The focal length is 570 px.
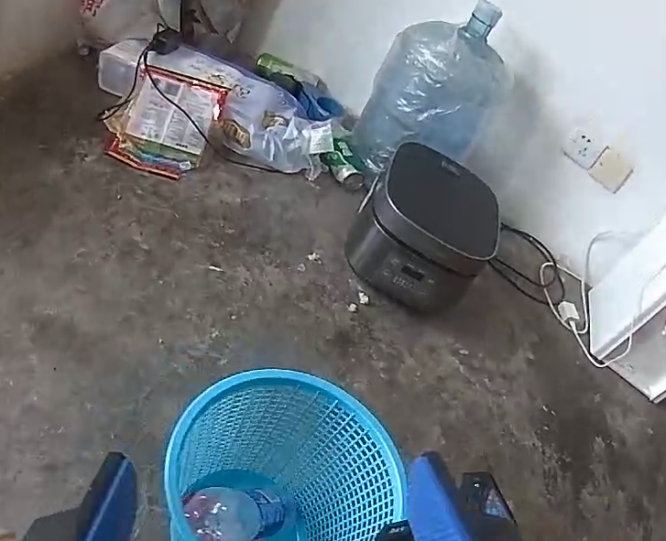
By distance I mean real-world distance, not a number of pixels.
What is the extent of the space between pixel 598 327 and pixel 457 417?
22.38 inches

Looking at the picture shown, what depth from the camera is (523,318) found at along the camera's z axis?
1222 mm

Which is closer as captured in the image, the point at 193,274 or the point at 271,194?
the point at 193,274

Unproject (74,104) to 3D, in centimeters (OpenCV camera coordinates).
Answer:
(-53.4, -36.4, 107.6)

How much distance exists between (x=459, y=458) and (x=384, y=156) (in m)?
0.648

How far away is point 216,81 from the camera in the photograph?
3.696ft

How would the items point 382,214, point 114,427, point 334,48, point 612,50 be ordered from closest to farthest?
point 114,427 → point 382,214 → point 612,50 → point 334,48

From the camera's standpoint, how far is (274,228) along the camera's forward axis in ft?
3.490

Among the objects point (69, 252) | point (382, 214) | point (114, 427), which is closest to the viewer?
point (114, 427)

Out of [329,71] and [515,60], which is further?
[329,71]

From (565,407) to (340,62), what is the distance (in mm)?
976

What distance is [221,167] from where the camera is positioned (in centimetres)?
111.8

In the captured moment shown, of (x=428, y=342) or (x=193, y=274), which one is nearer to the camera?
(x=193, y=274)

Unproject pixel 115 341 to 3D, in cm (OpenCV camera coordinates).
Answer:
(-31.3, 10.1, 77.2)

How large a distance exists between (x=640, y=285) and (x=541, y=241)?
31.3 cm

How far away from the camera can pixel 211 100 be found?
109.5 centimetres

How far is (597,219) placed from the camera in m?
1.337

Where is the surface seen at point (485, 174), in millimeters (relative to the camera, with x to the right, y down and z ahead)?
(392, -248, 1400)

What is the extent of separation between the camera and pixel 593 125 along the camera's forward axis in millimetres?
1218

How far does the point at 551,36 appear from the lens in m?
1.142

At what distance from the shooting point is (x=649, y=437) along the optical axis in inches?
46.18

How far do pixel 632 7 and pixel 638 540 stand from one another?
1124 mm

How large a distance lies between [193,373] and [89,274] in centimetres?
23.3
